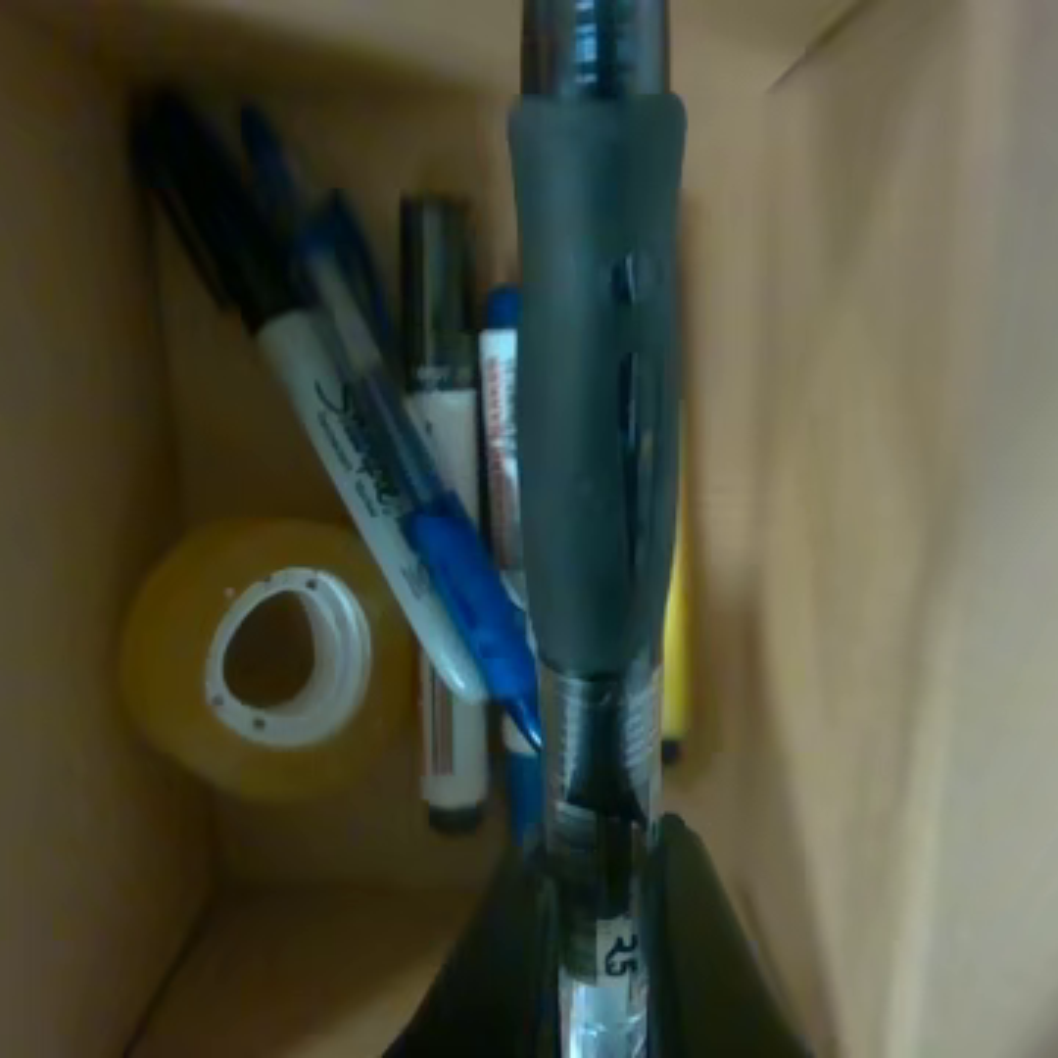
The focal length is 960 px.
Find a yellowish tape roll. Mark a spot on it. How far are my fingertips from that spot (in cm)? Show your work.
Where the fingertips would meet: at (606, 876), depth ≈ 9.5 cm
Yellowish tape roll: at (268, 645), depth ≈ 19.7 cm
Forward = object depth - fingertip depth = 19.7 - 9.5 = 10.2 cm
Right of the fingertips ≈ -7.0 cm
Down from the fingertips ≈ -1.0 cm
Distance = √(forward² + right² + down²) = √(10.2² + (-7.0)² + (-1.0)²) = 12.4 cm
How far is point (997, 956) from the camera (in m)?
0.146
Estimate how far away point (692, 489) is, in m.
0.220
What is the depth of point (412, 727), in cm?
22.6
